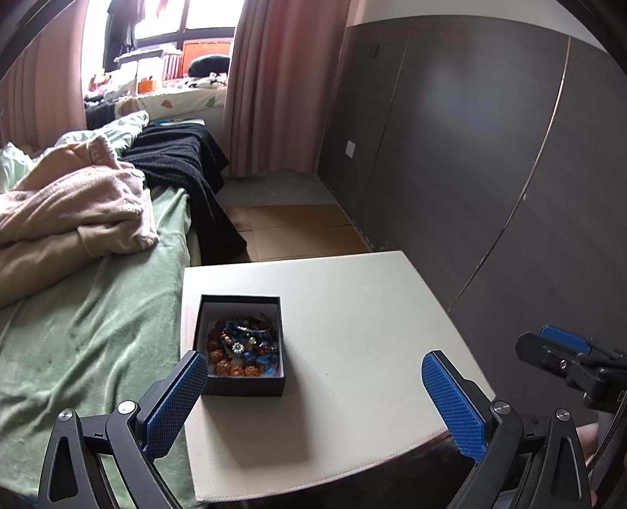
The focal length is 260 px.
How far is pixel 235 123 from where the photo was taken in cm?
135.1

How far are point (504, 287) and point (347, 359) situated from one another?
1.848ft

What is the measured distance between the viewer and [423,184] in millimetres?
890

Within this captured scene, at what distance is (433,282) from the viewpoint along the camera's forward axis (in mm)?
872

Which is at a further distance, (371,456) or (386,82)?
(386,82)

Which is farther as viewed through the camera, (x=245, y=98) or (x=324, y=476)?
(x=245, y=98)

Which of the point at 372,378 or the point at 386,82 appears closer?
the point at 372,378

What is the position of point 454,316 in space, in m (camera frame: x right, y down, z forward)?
(0.488, 0.205, 0.772)

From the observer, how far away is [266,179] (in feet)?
5.617

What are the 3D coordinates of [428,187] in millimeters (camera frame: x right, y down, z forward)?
(421, -254, 865)

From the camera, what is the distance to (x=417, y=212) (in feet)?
3.068

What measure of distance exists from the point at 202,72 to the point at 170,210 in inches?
55.07

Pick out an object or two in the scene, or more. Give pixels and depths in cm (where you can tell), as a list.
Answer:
- bed (82,342)
- white tabletop (353,321): 38.0 cm

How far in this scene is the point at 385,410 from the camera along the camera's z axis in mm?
273

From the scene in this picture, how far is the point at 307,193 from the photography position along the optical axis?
64.45 inches

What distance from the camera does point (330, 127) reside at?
157.3 centimetres

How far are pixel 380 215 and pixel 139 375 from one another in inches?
44.56

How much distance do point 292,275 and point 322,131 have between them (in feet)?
4.850
